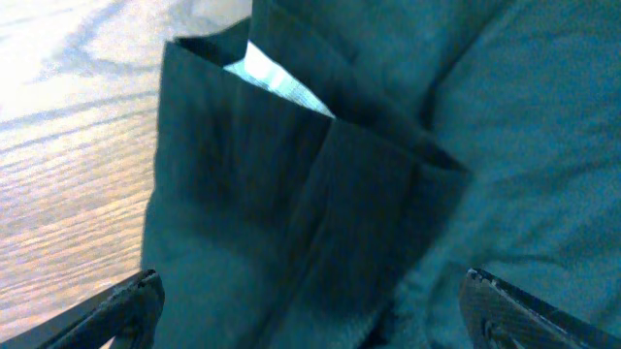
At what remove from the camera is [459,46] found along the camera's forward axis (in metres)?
0.190

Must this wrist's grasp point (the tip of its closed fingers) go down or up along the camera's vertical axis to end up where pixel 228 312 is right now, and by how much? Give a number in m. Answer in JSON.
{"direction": "down", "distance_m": 0.045}

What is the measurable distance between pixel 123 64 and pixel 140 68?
1.3 cm

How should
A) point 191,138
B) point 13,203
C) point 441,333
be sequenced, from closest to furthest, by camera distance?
point 441,333
point 191,138
point 13,203

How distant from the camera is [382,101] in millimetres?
188

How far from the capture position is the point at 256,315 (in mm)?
178

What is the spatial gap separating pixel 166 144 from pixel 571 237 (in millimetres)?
235

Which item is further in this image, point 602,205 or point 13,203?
point 13,203

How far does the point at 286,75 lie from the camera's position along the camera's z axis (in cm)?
19.8

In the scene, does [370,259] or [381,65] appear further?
[381,65]

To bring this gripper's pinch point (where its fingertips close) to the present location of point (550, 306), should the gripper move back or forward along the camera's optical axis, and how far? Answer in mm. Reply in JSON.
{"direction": "back", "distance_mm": 27}

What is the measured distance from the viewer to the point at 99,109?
0.211 meters

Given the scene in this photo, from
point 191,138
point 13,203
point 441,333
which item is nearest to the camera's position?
point 441,333

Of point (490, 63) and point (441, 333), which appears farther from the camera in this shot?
point (490, 63)

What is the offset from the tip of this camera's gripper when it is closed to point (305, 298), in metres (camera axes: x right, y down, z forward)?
(-0.004, 0.035, 0.079)

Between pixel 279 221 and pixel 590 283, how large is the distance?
0.558 ft

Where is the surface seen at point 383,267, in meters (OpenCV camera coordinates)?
(0.038, 0.050, 0.172)

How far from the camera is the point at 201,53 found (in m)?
0.205

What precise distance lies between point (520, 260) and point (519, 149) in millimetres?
62

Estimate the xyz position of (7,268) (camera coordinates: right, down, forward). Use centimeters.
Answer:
(-19.9, 6.0, 20.3)

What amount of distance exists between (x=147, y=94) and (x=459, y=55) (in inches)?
7.91

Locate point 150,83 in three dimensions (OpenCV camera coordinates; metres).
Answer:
(-0.109, -0.061, 0.210)

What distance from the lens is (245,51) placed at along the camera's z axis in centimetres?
20.5

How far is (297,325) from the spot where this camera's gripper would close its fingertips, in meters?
0.093

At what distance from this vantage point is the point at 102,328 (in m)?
0.068

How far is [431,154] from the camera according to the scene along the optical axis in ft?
0.598

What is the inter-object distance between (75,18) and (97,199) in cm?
13.1
